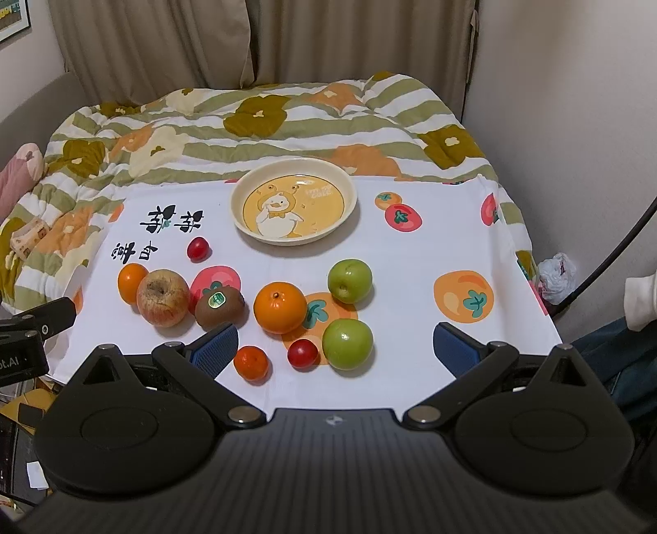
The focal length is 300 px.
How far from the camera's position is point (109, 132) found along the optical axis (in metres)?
1.02

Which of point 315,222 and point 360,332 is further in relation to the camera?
point 315,222

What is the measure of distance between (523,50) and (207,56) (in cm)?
132.1

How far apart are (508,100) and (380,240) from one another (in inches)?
38.76

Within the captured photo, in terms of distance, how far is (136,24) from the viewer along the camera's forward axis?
93.8 centimetres

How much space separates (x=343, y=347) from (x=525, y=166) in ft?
3.32

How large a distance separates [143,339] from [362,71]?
1432 mm

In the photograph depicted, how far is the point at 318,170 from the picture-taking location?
20.45 inches

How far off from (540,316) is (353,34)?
1374 millimetres

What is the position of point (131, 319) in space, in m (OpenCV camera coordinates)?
(-0.282, 0.094, 0.355)

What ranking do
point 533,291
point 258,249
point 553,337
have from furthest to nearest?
1. point 258,249
2. point 533,291
3. point 553,337

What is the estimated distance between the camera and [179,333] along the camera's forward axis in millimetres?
346

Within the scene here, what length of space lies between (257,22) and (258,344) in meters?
1.31

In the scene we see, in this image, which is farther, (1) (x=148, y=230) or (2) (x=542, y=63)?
(2) (x=542, y=63)

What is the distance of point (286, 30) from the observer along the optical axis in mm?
1105

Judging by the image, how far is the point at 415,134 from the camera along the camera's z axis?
974mm

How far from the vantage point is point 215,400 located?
60 mm

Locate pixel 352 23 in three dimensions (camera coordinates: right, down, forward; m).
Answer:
(0.093, -1.034, 1.093)

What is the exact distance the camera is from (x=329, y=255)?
42.7 centimetres

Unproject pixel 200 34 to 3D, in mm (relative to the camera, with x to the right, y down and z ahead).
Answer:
(-594, -983, 1020)

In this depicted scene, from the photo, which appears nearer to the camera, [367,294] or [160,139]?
[367,294]

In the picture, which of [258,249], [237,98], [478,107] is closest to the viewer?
[258,249]

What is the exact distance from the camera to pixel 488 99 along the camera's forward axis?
1098 mm
